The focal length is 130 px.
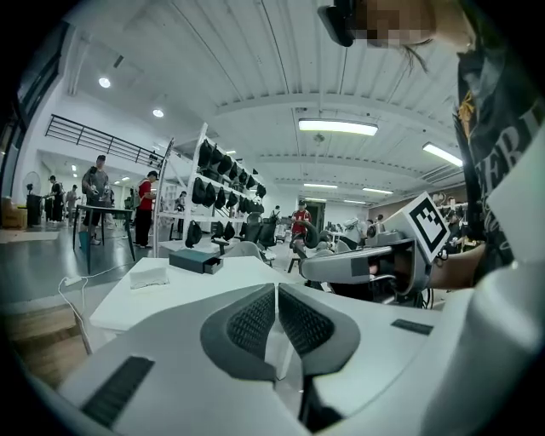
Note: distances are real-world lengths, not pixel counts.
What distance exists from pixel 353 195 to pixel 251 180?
412.2cm

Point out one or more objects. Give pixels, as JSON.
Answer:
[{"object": "pale box", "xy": [148, 273]}, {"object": "glasses case", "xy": [193, 261]}]

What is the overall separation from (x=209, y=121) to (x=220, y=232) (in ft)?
6.796

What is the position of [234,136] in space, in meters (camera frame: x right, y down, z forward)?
(-0.915, -1.890, 2.522)

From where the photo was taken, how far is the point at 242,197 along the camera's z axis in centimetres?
201.1

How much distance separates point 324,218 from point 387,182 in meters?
2.762

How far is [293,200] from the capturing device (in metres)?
4.813

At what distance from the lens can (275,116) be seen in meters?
1.941

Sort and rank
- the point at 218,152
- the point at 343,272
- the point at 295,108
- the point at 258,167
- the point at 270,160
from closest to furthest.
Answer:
the point at 343,272 → the point at 218,152 → the point at 295,108 → the point at 270,160 → the point at 258,167

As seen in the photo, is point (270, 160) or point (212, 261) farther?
point (270, 160)

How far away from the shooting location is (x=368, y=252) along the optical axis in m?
0.121

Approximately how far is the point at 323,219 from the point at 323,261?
17.026ft

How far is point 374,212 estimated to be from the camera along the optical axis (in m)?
4.522

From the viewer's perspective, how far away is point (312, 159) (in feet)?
10.814

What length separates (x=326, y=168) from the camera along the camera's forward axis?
12.242 feet

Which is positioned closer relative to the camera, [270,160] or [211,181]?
[211,181]

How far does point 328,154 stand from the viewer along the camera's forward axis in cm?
305.2

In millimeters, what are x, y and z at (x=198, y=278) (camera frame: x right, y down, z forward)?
(-384, 287, 560)
